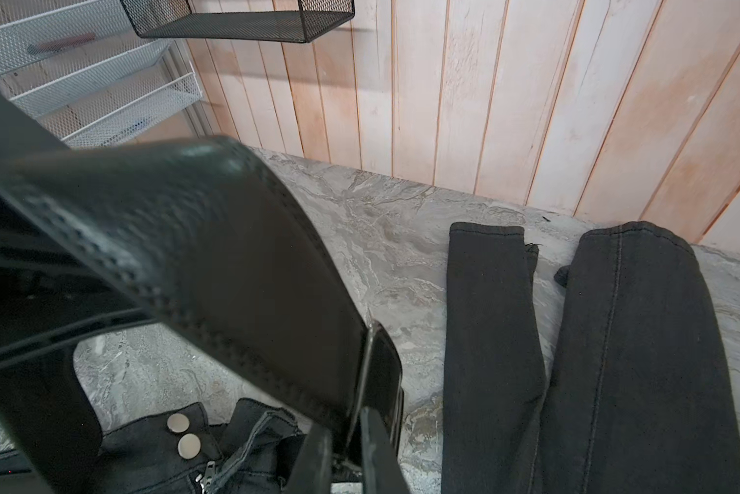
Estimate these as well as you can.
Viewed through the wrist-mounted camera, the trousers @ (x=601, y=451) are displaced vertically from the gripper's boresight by 18 centimetres down.
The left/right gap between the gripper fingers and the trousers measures 21 centimetres right.
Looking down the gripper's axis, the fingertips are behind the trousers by 11 centimetres.
